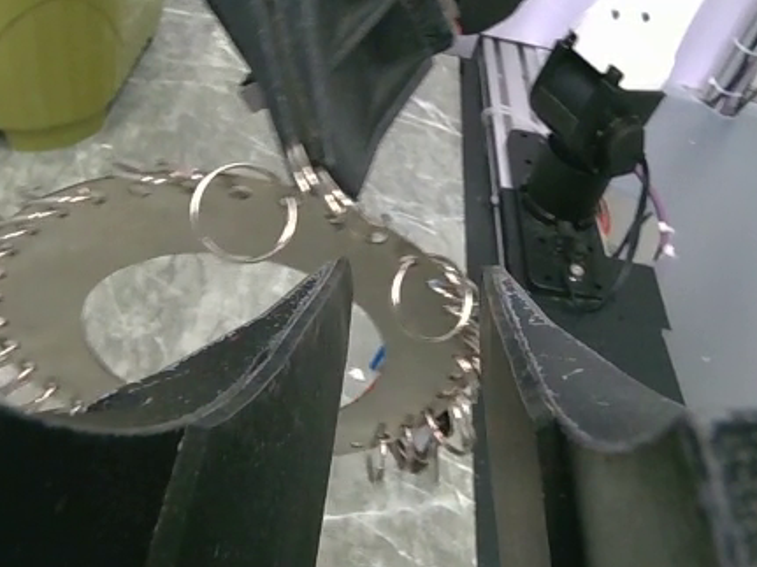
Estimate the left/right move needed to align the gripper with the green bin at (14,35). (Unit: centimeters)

left 25.8 centimeters

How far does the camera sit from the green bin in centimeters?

41.7 centimeters

